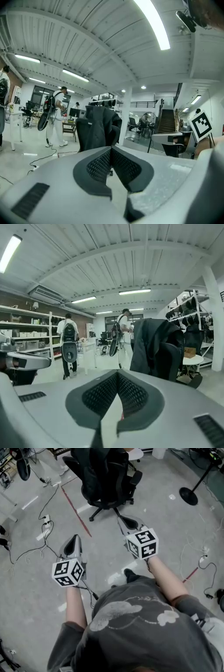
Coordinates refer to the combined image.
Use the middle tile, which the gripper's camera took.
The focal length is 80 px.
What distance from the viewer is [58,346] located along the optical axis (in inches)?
145.53

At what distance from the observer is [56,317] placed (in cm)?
327.9

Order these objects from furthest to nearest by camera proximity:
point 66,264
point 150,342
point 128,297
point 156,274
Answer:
point 128,297 > point 156,274 > point 66,264 > point 150,342

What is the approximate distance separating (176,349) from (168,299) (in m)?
4.886

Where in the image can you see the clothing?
[149, 343]

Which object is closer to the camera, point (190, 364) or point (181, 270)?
point (190, 364)

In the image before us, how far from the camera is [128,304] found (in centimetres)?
494.4

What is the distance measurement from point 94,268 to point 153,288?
240.2cm

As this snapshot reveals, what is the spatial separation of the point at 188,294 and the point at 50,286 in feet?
30.654

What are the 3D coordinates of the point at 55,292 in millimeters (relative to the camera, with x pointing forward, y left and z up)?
(2904, 2503, 1829)

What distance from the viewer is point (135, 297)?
4.100 meters

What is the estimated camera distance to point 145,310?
4.970m

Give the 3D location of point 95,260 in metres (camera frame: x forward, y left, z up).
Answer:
(1.601, 0.463, 1.928)

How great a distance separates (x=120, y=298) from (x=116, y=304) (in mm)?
932

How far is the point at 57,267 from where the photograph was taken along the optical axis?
155.4 cm

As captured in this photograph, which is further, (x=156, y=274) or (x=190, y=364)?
(x=156, y=274)

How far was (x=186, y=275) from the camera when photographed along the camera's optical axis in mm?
1751

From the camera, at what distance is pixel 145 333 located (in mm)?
459
